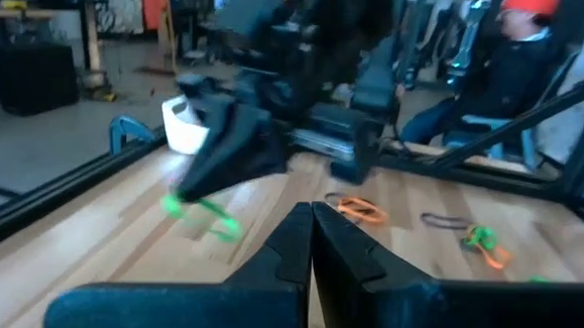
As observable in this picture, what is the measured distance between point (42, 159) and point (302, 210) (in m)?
2.698

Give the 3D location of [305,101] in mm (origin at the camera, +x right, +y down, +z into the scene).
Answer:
(9, -46, 239)

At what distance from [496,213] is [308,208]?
54.2 cm

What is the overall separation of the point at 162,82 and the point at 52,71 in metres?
1.487

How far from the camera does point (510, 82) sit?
1.612 meters

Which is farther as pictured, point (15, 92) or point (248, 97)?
point (15, 92)

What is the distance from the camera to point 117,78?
427.1 centimetres

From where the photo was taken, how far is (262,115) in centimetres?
21.8

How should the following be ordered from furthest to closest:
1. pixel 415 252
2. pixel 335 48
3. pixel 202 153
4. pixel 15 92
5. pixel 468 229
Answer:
pixel 15 92 → pixel 468 229 → pixel 415 252 → pixel 335 48 → pixel 202 153

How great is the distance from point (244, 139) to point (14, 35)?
13.164 ft

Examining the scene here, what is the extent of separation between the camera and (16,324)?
0.830ft

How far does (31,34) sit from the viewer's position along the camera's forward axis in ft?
10.215

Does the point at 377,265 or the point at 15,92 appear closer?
the point at 377,265

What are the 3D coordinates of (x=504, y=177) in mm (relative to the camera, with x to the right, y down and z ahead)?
(403, 25, 625)

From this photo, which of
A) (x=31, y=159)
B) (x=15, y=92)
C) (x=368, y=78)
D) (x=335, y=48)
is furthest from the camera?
(x=15, y=92)

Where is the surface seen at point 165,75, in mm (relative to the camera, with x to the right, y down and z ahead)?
(-1808, -1271, 4607)

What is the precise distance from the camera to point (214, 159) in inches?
8.74

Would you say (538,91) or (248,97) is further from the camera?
(538,91)

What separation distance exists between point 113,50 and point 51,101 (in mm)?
2273

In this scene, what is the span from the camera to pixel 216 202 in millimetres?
452

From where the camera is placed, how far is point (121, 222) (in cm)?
38.3

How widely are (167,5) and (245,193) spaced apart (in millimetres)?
5396

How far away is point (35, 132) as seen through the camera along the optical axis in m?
2.541
